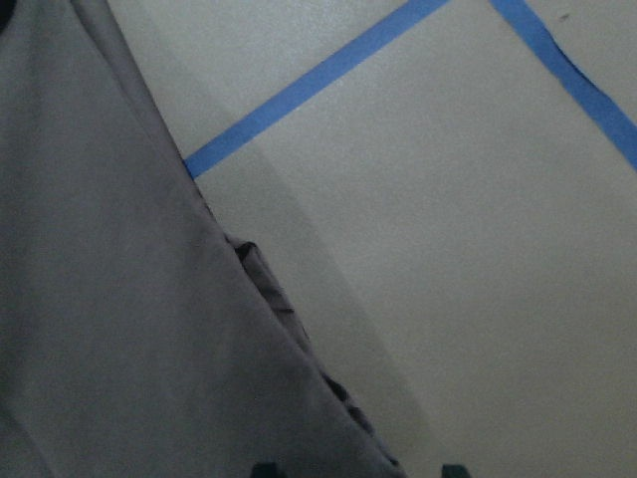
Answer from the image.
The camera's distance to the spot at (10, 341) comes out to 19.4 cm.
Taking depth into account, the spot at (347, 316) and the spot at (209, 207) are 7.1 cm apart.
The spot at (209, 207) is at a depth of 18.7 cm.
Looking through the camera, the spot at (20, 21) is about 21.5 cm away.
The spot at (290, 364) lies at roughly 16.9 cm from the camera.
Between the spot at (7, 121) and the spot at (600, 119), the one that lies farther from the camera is the spot at (7, 121).
